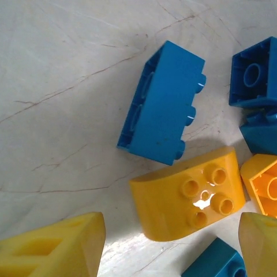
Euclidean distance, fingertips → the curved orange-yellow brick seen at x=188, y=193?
0.7 in.
